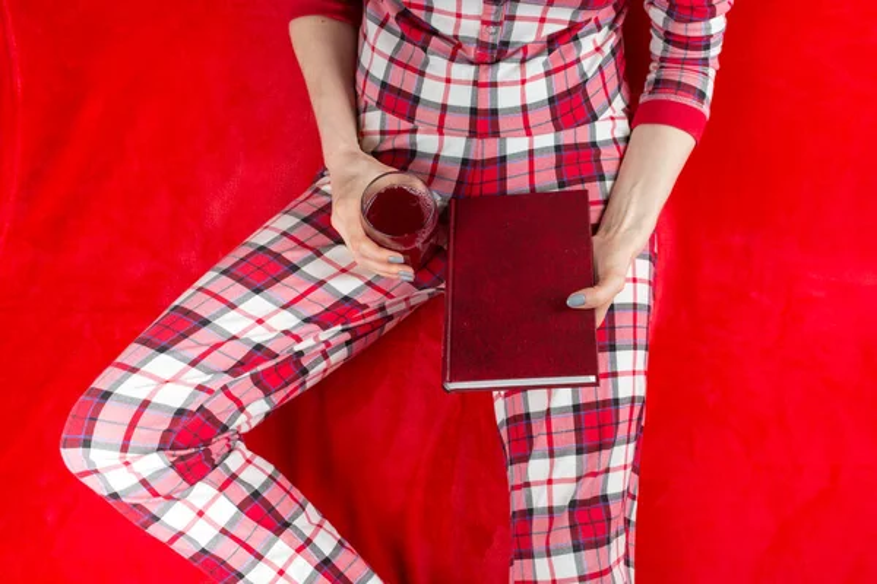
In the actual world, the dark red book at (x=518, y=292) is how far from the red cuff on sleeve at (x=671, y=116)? 0.28 metres.
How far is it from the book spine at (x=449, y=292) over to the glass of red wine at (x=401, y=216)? 0.10 metres.
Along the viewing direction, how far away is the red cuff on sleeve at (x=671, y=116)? 1.51 metres.
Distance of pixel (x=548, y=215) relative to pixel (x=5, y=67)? 0.89 metres.
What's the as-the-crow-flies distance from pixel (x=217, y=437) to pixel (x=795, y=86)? 0.84 metres.
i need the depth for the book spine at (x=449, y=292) 1.43 metres.
